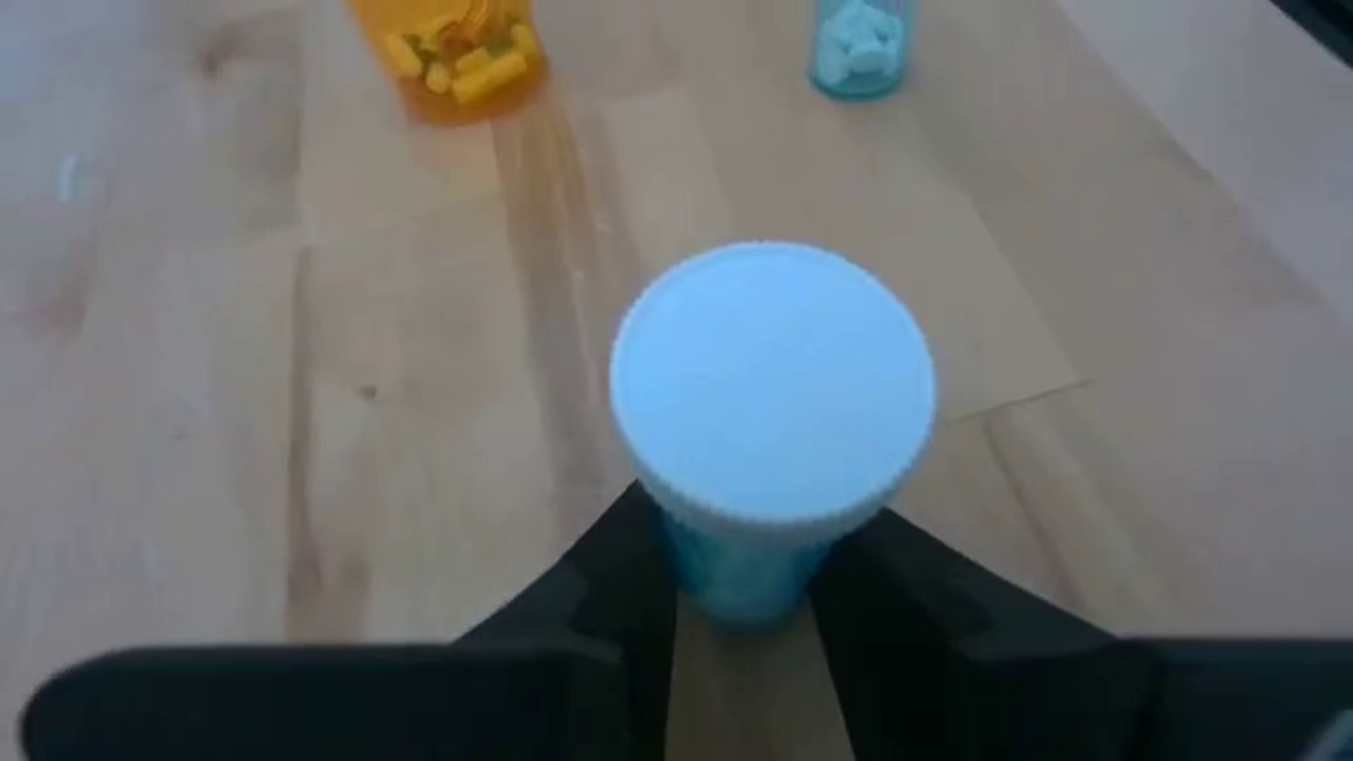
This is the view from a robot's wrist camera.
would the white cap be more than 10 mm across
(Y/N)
Y
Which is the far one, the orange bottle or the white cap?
orange bottle
